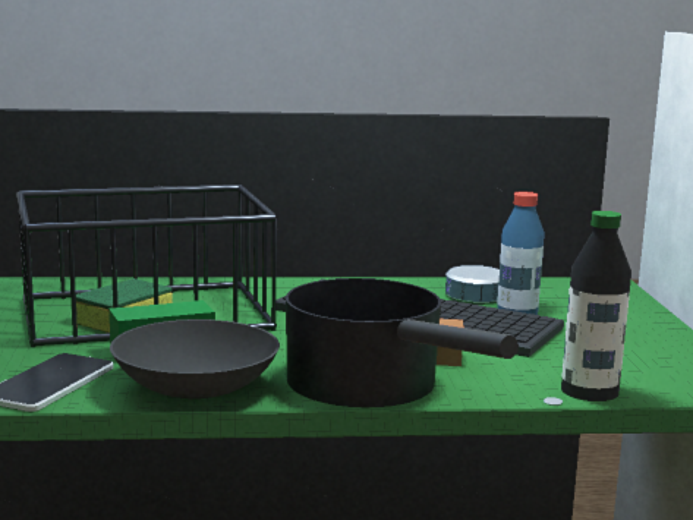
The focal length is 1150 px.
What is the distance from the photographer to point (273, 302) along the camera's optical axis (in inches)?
56.29

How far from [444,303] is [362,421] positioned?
362mm

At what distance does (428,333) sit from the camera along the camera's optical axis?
1.132 meters

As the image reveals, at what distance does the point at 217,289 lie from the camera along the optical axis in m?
1.617

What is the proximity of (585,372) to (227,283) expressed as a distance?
22.85 inches

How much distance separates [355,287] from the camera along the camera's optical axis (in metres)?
1.333

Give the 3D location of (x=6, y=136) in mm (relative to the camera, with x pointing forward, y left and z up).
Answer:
(1790, 527, 191)

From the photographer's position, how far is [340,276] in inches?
74.67

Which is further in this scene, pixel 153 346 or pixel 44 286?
pixel 44 286

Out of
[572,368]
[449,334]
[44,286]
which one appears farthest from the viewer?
[44,286]

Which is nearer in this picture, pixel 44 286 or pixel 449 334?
pixel 449 334

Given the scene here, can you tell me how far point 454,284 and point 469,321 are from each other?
0.475ft

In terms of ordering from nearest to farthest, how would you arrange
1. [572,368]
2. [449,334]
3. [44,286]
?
[449,334]
[572,368]
[44,286]

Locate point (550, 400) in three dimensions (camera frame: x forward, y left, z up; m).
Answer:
(1.225, -0.218, -0.151)

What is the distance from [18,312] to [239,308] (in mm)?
286

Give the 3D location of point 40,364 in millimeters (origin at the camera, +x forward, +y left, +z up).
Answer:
(1276, 342, -116)

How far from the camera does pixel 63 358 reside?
129.6 centimetres

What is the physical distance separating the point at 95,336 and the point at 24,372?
0.139m

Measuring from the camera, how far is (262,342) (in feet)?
4.205

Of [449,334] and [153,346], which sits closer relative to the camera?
[449,334]

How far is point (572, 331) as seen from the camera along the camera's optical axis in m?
1.230

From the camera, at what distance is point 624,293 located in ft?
3.970

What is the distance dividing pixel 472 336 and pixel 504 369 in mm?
263
